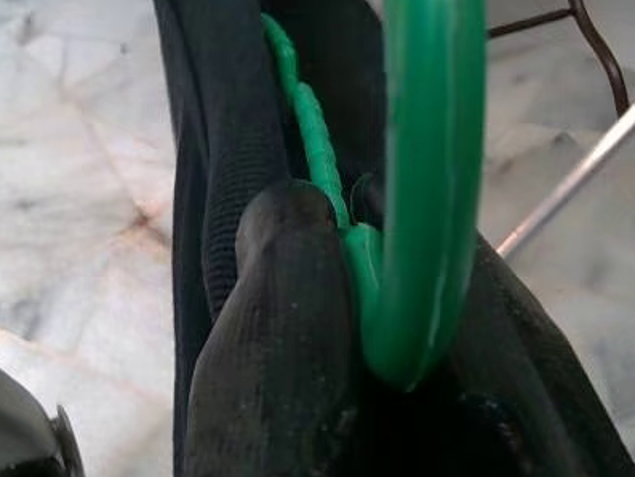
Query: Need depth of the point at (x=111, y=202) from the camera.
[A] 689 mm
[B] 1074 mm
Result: B
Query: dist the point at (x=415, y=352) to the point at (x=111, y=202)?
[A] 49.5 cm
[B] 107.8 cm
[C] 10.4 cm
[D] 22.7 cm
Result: B
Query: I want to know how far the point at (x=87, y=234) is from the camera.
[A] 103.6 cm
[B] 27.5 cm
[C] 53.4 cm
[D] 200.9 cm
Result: A
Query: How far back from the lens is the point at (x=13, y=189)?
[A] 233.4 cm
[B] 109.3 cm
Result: B
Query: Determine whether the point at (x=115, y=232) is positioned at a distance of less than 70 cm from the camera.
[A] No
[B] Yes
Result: A
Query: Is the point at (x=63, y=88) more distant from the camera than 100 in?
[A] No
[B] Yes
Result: A
